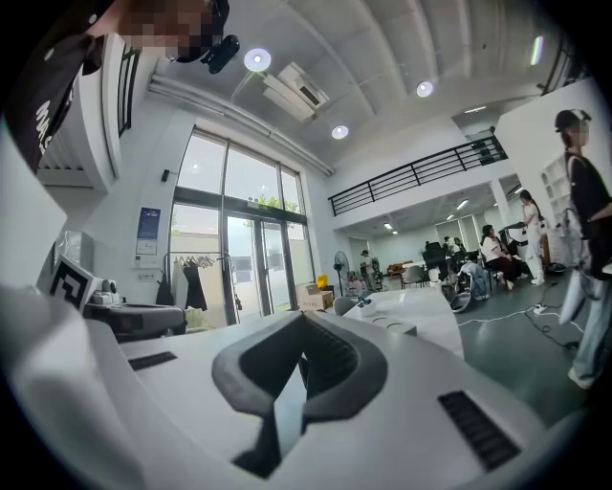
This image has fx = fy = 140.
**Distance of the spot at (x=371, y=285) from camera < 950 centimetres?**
Yes

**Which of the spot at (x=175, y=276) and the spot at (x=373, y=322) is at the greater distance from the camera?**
The spot at (x=175, y=276)

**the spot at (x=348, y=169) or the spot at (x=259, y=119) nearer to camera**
The spot at (x=259, y=119)

